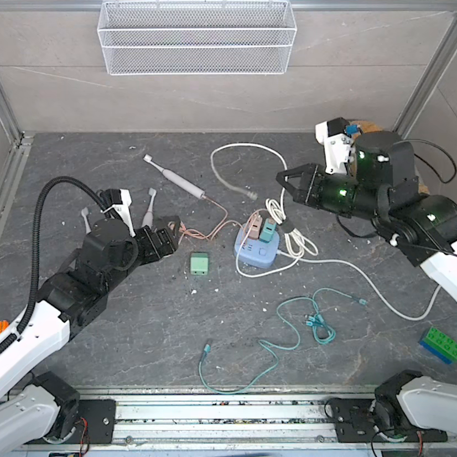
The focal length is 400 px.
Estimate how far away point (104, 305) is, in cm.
60.8
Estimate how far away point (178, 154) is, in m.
1.190
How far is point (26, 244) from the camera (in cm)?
99.6
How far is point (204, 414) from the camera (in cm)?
77.7
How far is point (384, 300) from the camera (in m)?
0.902
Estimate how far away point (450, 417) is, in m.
0.552
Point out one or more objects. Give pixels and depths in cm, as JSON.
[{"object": "green charging cable", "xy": [345, 293], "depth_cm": 91.3}, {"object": "white wire mesh basket", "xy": [222, 43], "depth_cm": 90.0}]
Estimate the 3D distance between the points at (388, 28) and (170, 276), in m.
0.812
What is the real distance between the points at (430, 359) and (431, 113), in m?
0.663
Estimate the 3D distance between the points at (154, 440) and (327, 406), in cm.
33.0
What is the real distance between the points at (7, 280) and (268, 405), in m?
0.631
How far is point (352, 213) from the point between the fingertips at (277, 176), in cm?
15.8
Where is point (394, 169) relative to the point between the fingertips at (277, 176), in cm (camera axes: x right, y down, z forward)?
10.0, -1.4, -20.7
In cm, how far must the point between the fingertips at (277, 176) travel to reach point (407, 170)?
23.1
